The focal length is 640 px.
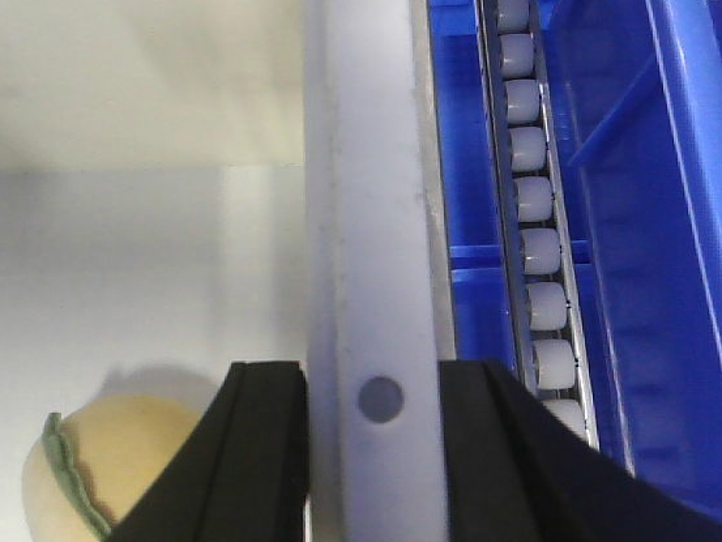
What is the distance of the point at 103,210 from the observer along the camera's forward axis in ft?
1.070

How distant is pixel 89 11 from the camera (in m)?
0.203

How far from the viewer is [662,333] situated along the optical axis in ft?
0.885

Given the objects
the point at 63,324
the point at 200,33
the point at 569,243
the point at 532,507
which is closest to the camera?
the point at 532,507

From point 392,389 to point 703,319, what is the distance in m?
0.165

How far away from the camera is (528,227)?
382 millimetres

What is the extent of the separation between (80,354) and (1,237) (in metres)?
0.078

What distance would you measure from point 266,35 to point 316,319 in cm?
15.4

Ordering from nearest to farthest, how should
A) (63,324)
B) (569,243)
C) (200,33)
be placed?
(200,33)
(63,324)
(569,243)

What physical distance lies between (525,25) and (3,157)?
31.9cm

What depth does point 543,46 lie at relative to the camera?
1.415 feet

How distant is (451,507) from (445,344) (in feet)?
0.070

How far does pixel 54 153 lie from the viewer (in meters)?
0.316

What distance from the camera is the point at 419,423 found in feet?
0.291

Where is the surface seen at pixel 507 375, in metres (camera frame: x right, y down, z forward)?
(0.022, 0.016, 0.101)

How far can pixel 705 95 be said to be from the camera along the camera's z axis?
0.217m

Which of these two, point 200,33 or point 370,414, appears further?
point 200,33

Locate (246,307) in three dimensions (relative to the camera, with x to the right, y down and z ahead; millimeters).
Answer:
(-55, 18, 314)

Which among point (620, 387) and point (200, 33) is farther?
point (620, 387)

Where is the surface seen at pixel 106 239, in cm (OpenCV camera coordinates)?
(-12.6, -1.6, 32.2)

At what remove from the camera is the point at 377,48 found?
10.1cm
